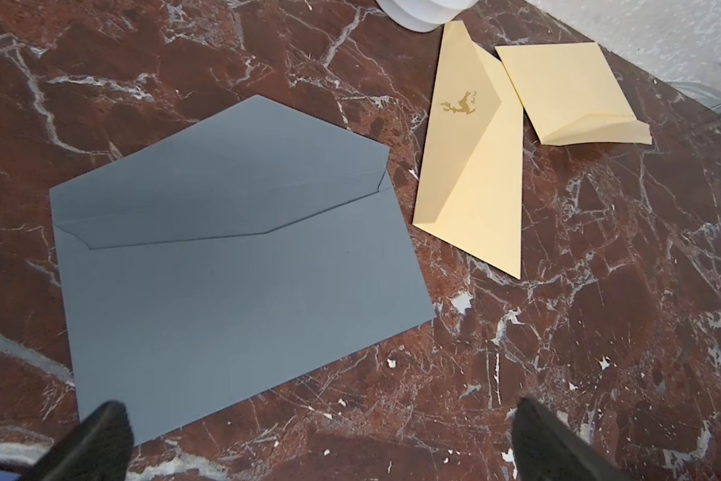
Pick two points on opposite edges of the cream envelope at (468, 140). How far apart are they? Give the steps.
True span ≈ 19.0 cm
Endpoints: (466, 252), (470, 40)
Span in the image = √((470 − 466)² + (252 − 40)²) = 212 px
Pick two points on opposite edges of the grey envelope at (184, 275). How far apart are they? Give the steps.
True span ≈ 21.8 cm
Endpoints: (67, 325), (392, 187)
Span in the image = √((392 − 67)² + (325 − 187)²) = 353 px
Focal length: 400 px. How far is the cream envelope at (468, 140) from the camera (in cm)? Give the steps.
Depth = focal length × true span ÷ span in the image = 400 × 19.0 ÷ 212 = 35.8 cm
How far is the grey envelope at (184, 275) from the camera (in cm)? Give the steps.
Depth = focal length × true span ÷ span in the image = 400 × 21.8 ÷ 353 = 24.7 cm
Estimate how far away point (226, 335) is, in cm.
22.2
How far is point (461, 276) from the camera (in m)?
0.31
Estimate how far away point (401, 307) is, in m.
0.28
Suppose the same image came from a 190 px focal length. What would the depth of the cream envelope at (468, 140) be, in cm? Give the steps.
Depth = focal length × true span ÷ span in the image = 190 × 19.0 ÷ 212 = 17.0 cm
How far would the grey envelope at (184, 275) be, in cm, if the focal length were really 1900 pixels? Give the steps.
Depth = focal length × true span ÷ span in the image = 1900 × 21.8 ÷ 353 = 117.3 cm
